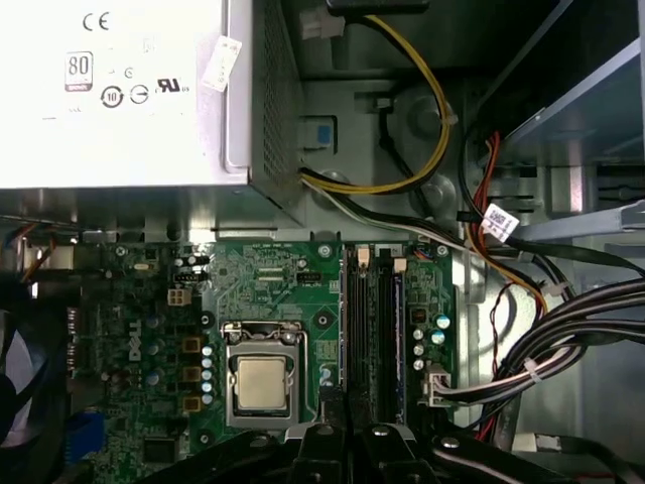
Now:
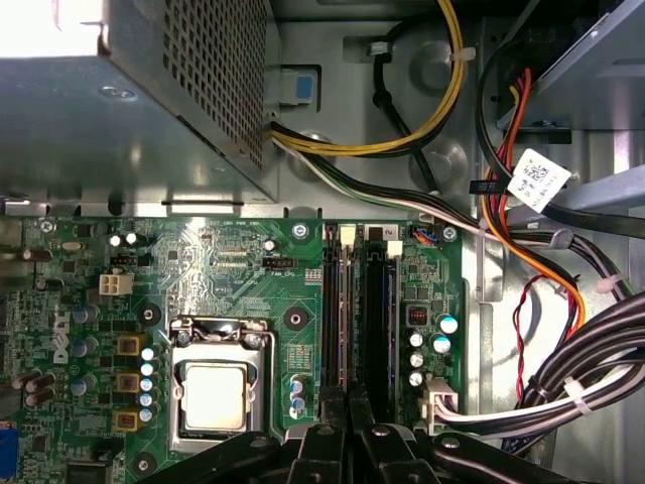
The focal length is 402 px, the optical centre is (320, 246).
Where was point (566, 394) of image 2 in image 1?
[526, 369]
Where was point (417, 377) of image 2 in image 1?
[420, 363]
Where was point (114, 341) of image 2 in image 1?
[177, 341]
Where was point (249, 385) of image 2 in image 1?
[288, 373]
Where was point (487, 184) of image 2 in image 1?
[469, 215]
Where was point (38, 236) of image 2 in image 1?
[113, 259]
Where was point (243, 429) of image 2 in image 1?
[284, 407]
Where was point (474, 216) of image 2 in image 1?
[460, 237]
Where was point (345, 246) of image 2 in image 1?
[361, 263]
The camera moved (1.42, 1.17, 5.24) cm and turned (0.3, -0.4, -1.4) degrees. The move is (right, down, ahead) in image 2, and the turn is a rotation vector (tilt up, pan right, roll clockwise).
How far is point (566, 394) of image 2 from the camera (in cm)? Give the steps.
Match in image 1: (526, 369)
Lens distortion: small
Without the rotation = (526, 369) rotated by (-0.3, 0.4, 1.4) degrees = (527, 377)
Parallax in x = 527 − 566 = -39 px
Pixels from centre = 527 − 320 = 207 px
Depth = (focal length × move right − pixels from centre × move ahead) / parallax = (402 × 1.42 − 207 × 5.24) / (-39) = (570.84 − 1084.68) / (-39) = -513.84 / (-39) = 13.2 cm
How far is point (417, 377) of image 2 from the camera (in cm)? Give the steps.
Match in image 1: (420, 363)
Lens distortion: small
Without the rotation = (420, 363) rotated by (-0.3, 0.4, 1.4) degrees = (420, 368)
Parallax in y = 368 − 377 = -9 px, too small to triangulate
Estimated depth ≈ 18.0 cm
